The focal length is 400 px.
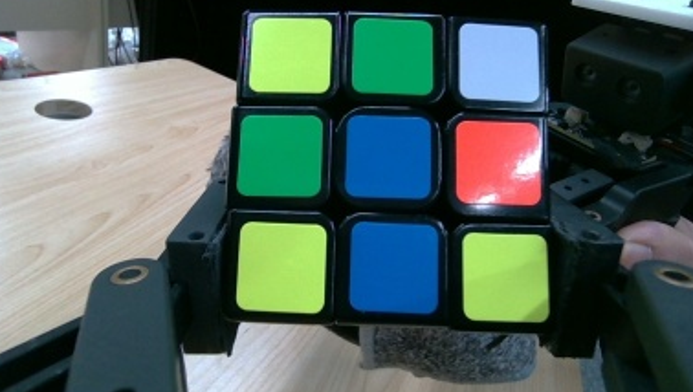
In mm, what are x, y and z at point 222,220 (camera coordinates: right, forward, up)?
(-26, 83, -5)

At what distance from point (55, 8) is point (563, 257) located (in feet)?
6.35

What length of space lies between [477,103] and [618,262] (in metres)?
0.04

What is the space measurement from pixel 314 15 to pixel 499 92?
41 mm

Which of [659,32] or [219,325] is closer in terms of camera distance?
[219,325]

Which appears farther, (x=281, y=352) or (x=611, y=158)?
(x=281, y=352)

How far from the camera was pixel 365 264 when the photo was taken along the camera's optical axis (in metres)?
0.08

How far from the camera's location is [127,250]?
264mm

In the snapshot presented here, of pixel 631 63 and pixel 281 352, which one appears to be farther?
pixel 281 352

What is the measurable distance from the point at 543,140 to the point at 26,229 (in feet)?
1.00

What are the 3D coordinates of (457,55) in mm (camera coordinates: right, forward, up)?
(23, 82, 29)

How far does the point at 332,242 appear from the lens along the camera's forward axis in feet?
0.26

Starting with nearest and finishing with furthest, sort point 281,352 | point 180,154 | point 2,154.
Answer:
point 281,352 → point 2,154 → point 180,154

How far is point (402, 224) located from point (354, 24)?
0.04m

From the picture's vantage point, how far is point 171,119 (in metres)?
0.44

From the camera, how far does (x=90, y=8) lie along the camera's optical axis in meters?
1.56

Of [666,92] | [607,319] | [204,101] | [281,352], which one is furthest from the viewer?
[204,101]

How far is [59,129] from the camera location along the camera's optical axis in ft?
1.18

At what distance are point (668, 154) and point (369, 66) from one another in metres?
0.15

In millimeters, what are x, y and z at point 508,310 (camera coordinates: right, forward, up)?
(31, 77, -22)

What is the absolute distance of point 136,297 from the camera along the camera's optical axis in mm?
64

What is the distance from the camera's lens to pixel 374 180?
0.08 meters

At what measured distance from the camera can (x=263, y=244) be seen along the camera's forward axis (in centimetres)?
7.9
